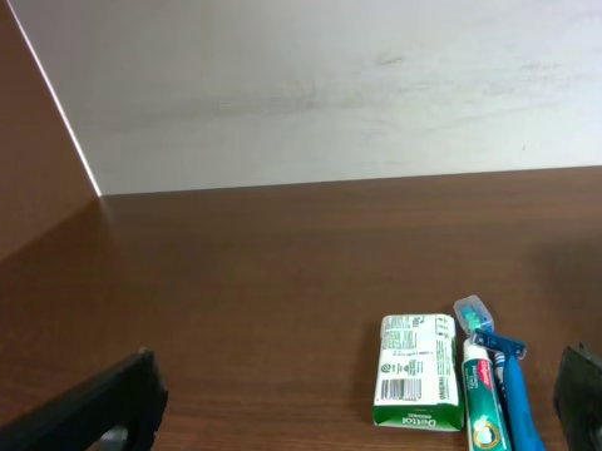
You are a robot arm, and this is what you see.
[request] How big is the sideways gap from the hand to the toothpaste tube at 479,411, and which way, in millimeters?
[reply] 73 millimeters right
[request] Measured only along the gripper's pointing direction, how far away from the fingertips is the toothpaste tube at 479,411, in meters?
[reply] Approximately 0.104 meters
